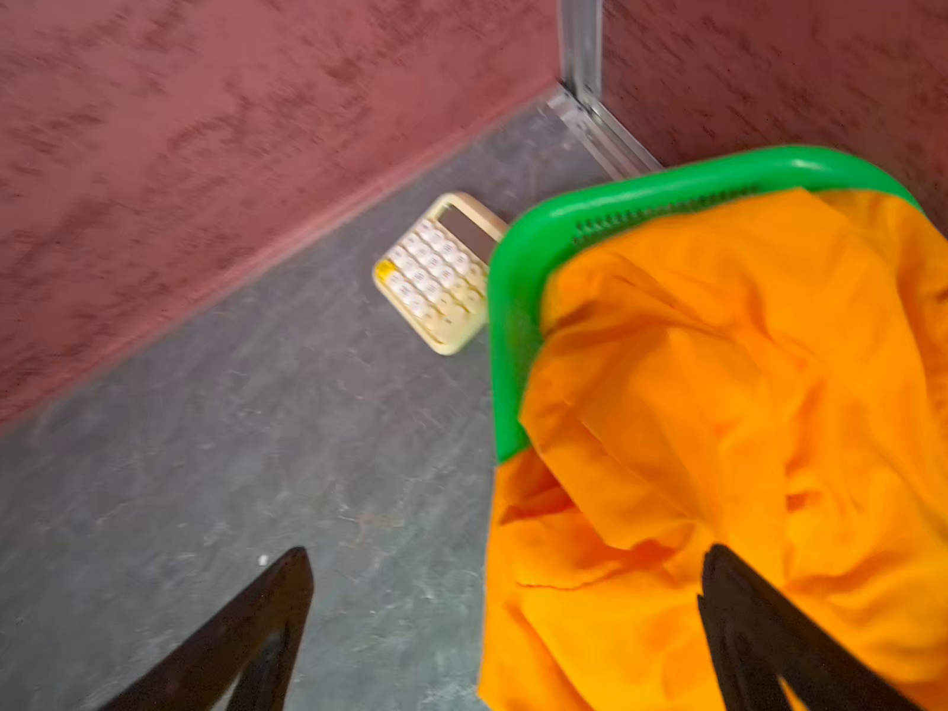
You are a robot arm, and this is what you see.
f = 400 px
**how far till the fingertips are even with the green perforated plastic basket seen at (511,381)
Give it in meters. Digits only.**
0.153

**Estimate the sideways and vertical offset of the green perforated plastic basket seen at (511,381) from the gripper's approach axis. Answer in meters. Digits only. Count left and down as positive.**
-0.009, 0.043

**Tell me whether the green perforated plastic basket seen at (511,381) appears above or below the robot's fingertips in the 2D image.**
above

